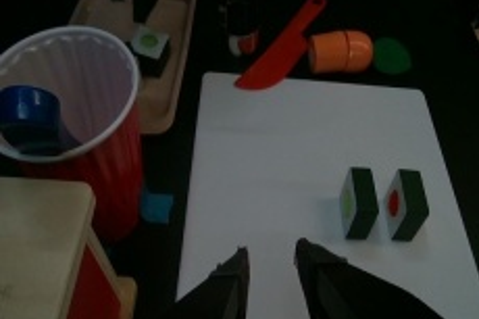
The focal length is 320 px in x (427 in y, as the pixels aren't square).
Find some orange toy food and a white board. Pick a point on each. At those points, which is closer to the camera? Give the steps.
Orange toy food: pixel (344, 48), depth ≈ 34.7 cm
White board: pixel (282, 169), depth ≈ 30.1 cm
Depths: 30.1 < 34.7
Answer: white board
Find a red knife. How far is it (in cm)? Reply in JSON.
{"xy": [282, 48], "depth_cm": 37.7}
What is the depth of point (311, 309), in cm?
12.8
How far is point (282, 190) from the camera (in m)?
0.290
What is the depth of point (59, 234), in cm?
15.1
